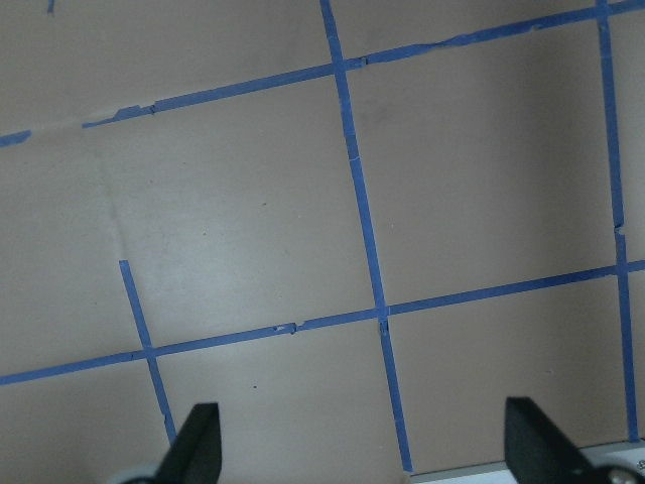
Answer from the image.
depth of the surface at [331, 197]: 45cm
farther from lens, the surface at [78, 391] or the surface at [40, 18]: the surface at [78, 391]
depth of the surface at [341, 283]: 47cm
depth of the surface at [537, 432]: 12cm
more distant: the surface at [428, 406] or the surface at [522, 431]: the surface at [428, 406]
